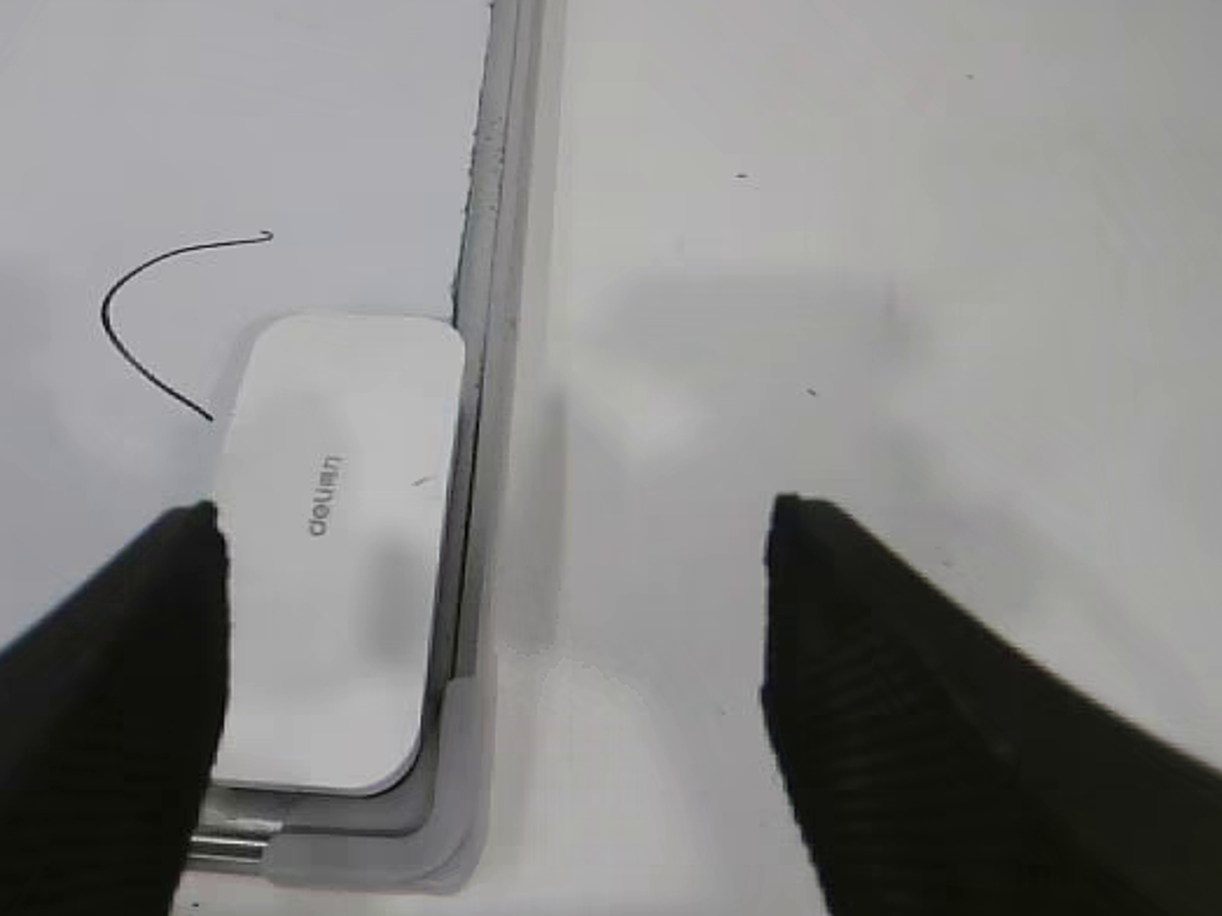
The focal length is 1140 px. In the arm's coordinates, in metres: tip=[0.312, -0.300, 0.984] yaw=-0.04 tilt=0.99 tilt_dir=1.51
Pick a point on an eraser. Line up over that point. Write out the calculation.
Eraser: at (337, 540)
Spot straight below the gripper: (463, 855)
Gap right in the picture ≈ -0.033 m
Gap up in the picture ≈ 0.070 m
Picture right, in the arm's axes = (cos(yaw), sin(yaw)) = (cos(-0.04), sin(-0.04)) = (0.999, -0.040)
Picture up, in the arm's axes = (-sin(yaw), cos(yaw)) = (0.040, 0.999)
Move = gap right × picture right + gap up × picture up = -0.033 × (0.999, -0.040) + 0.070 × (0.040, 0.999) = (-0.030, 0.071) m
Goal = tip + move = (0.312, -0.300) + (-0.030, 0.071) = (0.282, -0.229) m
Distance to move = √((-0.030)² + 0.071²) = 0.077 m
Already lined up (within 0.02 m)? 0.077 ≥ 0.02, so no
